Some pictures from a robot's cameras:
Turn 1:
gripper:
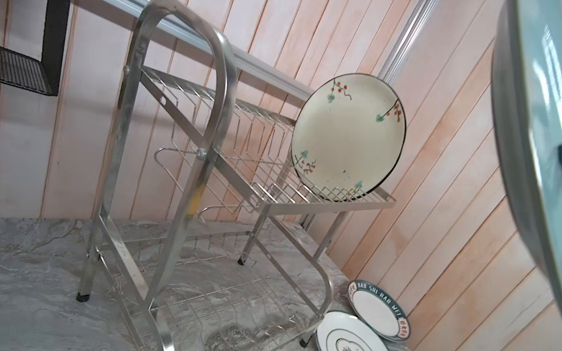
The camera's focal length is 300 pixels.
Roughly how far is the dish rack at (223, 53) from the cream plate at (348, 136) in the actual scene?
0.293 m
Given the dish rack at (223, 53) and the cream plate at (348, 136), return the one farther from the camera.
The cream plate
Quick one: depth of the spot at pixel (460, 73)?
0.776 m
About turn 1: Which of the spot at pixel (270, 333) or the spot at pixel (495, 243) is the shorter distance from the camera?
The spot at pixel (270, 333)
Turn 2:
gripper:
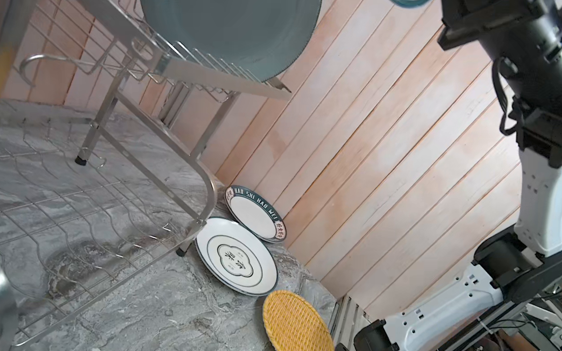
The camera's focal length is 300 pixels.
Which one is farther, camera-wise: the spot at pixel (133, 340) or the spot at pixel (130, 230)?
The spot at pixel (130, 230)
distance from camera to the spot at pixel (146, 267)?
0.469 m
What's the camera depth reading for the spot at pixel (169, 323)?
0.431 m
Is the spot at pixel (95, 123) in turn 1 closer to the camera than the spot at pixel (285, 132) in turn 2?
Yes
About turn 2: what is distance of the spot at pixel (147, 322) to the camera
0.412 m
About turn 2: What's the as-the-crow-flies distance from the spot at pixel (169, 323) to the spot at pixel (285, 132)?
0.571 m
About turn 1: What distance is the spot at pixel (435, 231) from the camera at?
0.765 m
